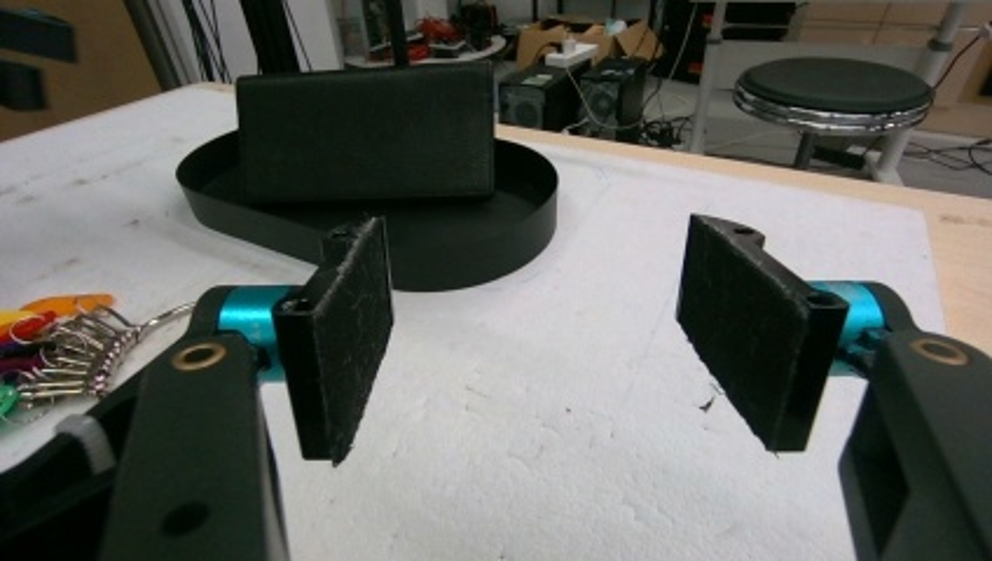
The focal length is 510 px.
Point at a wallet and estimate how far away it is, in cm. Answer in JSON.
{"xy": [352, 134], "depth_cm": 35.7}
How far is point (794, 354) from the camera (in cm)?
7.4
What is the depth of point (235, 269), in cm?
31.3
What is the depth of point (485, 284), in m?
0.288
